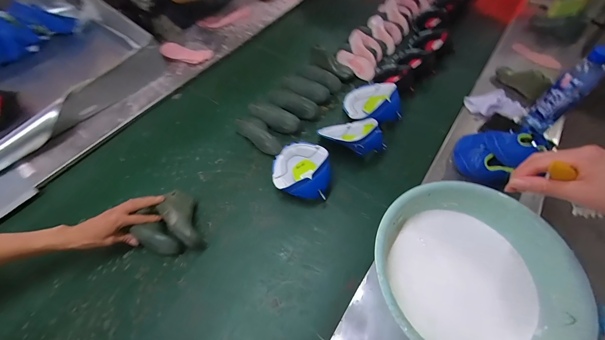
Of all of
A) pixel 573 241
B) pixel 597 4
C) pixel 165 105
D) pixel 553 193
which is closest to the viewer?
pixel 553 193

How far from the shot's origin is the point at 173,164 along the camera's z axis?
0.72 meters

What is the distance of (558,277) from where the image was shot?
0.42 m

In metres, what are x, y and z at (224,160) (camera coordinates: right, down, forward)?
(-0.211, -0.027, 0.717)

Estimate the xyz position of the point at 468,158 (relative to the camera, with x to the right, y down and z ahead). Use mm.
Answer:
(399, -29, 638)

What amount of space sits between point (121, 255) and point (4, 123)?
1.901 feet

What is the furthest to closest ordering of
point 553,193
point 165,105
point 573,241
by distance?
point 165,105 > point 573,241 > point 553,193

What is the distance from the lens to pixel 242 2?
1.15m

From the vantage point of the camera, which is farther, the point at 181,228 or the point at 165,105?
the point at 165,105

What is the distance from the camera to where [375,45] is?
90.9 cm

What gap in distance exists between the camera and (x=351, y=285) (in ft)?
1.77

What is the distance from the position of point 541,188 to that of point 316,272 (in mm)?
402

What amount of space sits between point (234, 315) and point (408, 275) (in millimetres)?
346

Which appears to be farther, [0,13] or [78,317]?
[0,13]

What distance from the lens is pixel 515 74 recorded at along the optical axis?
2.667 ft

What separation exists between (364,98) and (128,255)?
2.454ft

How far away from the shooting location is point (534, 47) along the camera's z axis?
3.064 feet

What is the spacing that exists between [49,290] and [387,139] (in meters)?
0.88

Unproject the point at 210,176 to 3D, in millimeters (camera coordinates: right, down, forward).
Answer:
(-243, 17, 695)

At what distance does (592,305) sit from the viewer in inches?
14.79

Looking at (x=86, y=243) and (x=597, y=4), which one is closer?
(x=86, y=243)

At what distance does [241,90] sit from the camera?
2.819 feet

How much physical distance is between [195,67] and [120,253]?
24.15 inches
